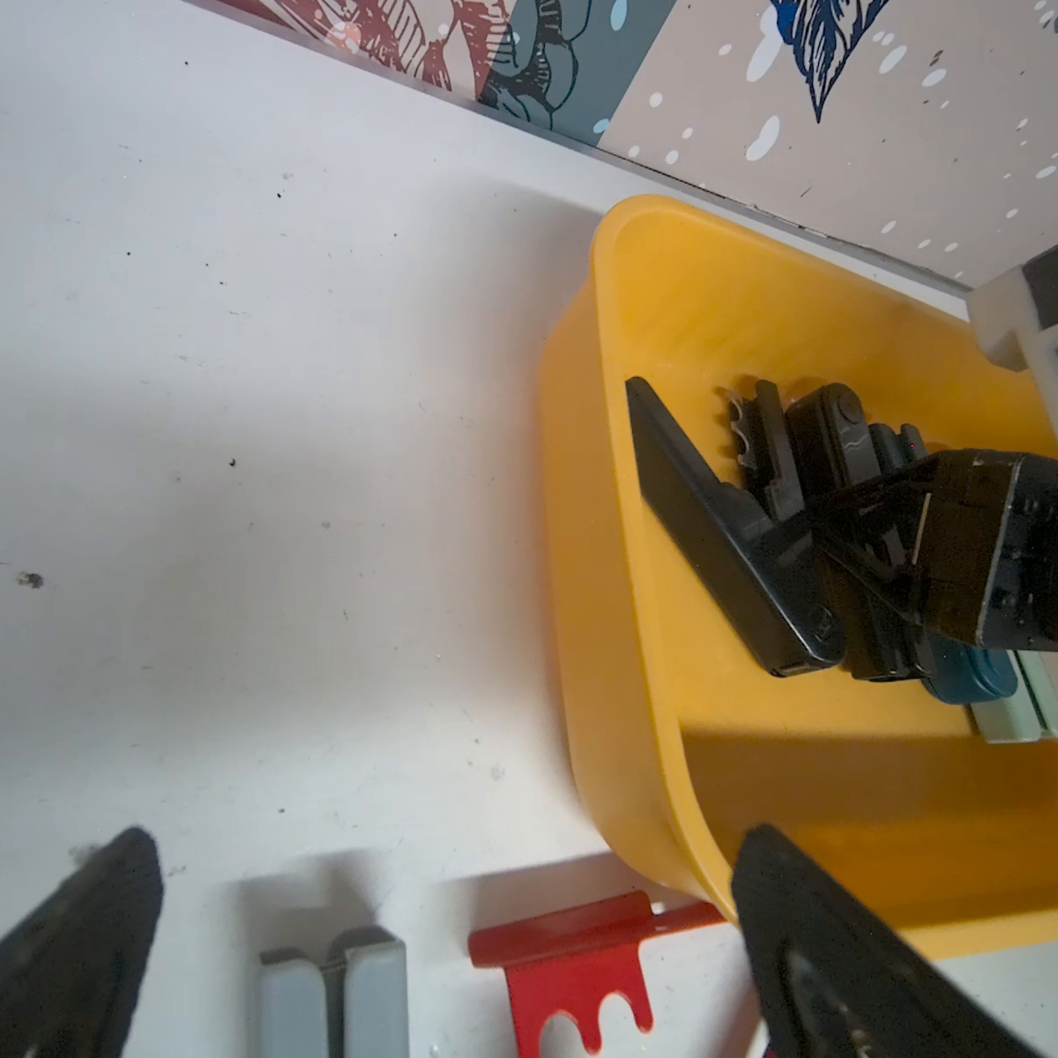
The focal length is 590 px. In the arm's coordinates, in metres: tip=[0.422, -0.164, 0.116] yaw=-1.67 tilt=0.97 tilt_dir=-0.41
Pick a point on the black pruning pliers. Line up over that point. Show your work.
Black pruning pliers: pixel (830, 429)
Going straight down, the gripper lands at: (310, 833)
Error right in the image ≈ 0.234 m
Error up in the image ≈ 0.165 m
Image right, in the arm's axes = (cos(yaw), sin(yaw)) = (cos(-1.67), sin(-1.67)) = (-0.099, -0.995)
Image up, in the arm's axes = (-sin(yaw), cos(yaw)) = (0.995, -0.099)
Move = error right · image right + error up · image up = 0.234 · (-0.099, -0.995) + 0.165 · (0.995, -0.099) = (0.141, -0.249) m
Goal = tip + move = (0.422, -0.164) + (0.141, -0.249) = (0.563, -0.413) m
Distance to move = √(0.141² + (-0.249)²) = 0.286 m
Lined up before the move (within 0.02 m)? 0.286 ≥ 0.02, so no
